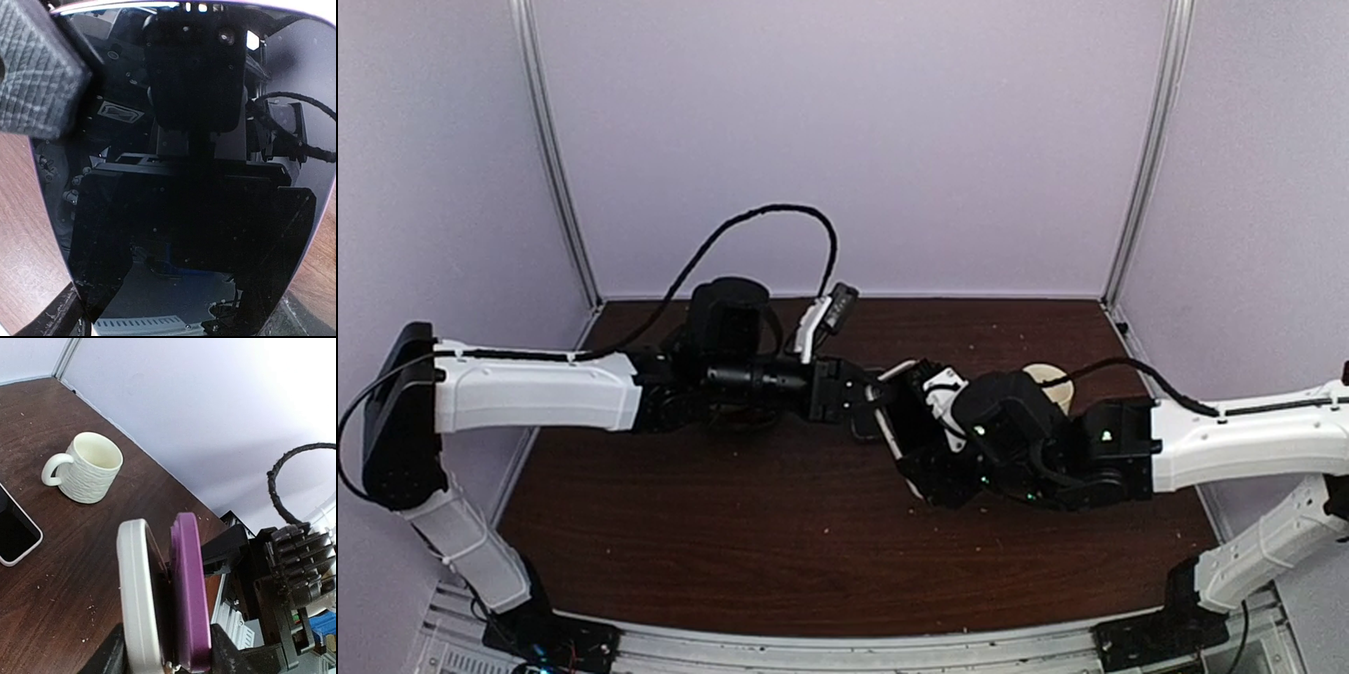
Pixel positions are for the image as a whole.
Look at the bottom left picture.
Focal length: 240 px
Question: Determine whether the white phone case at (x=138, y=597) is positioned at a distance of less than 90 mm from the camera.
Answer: Yes

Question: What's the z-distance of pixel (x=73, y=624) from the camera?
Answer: About 261 mm

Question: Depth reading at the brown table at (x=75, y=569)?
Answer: About 312 mm

